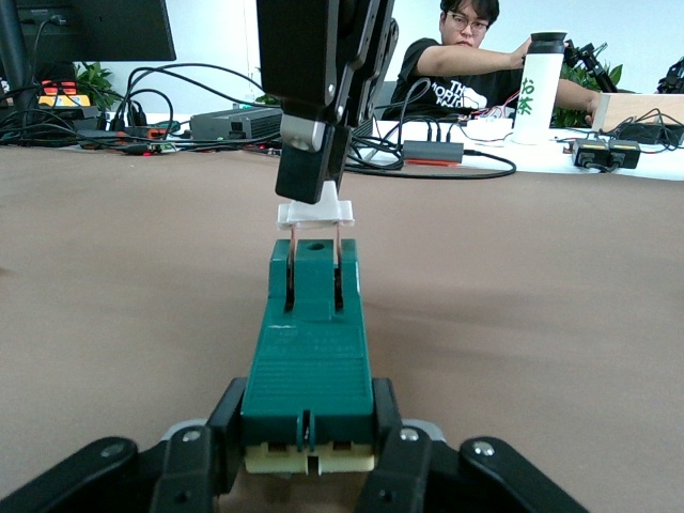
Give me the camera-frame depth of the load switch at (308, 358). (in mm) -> Somewhere near 157 mm.
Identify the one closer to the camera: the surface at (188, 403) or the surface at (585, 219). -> Looks like the surface at (188, 403).
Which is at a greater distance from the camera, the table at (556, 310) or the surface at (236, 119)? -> Farther: the surface at (236, 119)
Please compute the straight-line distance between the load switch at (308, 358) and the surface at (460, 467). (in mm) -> Estimated: 68 mm.
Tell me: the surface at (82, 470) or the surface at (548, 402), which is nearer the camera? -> The nearer one is the surface at (82, 470).
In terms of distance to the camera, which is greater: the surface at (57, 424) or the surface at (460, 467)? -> The more distant is the surface at (57, 424).
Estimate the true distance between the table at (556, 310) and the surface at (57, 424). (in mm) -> They're about 260 mm apart.
